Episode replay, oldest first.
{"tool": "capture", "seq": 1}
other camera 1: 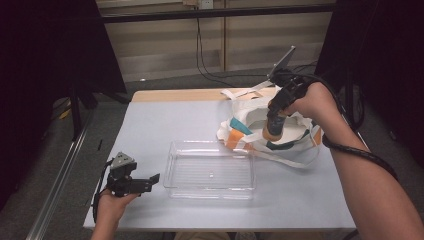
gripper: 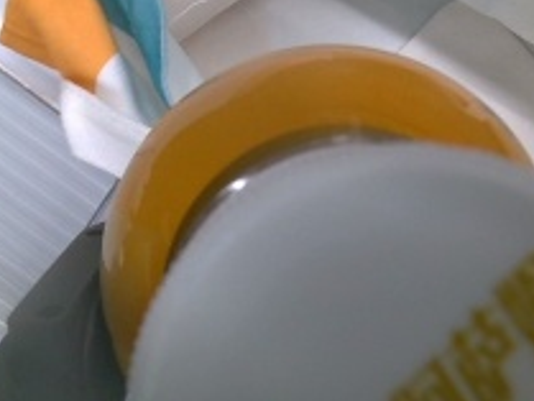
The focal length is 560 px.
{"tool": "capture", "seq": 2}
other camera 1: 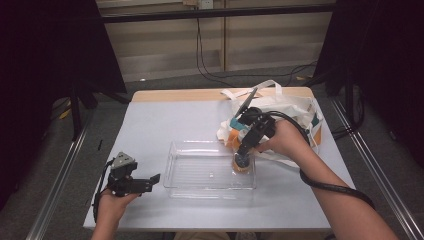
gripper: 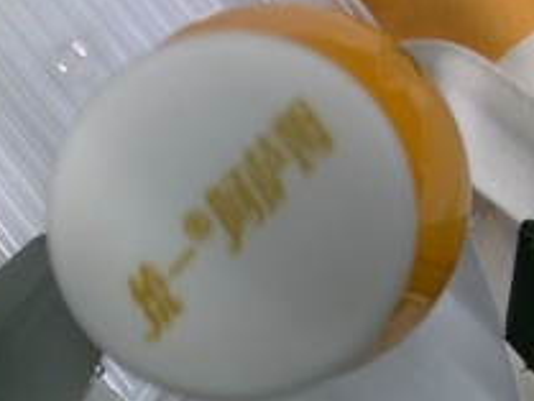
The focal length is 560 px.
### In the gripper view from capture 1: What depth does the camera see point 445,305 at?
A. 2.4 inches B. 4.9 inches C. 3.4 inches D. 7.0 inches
A

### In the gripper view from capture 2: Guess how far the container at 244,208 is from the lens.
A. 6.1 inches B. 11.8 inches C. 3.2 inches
C

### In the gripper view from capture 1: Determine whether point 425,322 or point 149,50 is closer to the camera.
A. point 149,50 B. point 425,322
B

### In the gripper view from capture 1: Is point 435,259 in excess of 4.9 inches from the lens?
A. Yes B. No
B

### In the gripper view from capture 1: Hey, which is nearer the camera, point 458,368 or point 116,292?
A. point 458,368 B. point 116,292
A

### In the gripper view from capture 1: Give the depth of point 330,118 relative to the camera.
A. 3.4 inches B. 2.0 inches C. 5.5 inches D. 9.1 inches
A

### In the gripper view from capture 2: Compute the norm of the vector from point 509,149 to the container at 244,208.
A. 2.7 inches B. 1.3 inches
A

